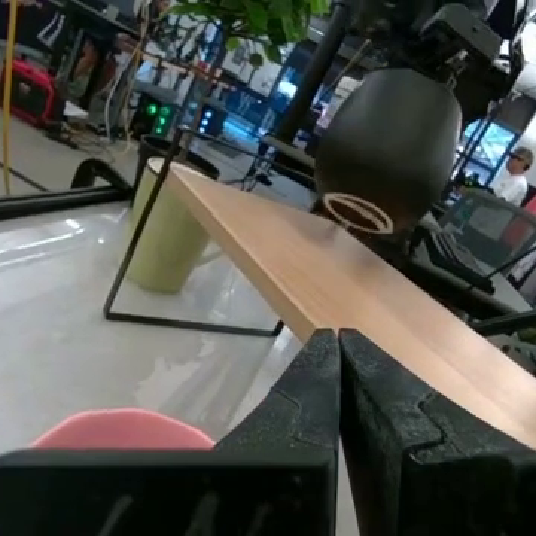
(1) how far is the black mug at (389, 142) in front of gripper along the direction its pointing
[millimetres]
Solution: Approximately 316 mm.
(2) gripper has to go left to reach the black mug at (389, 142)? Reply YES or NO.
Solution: NO.
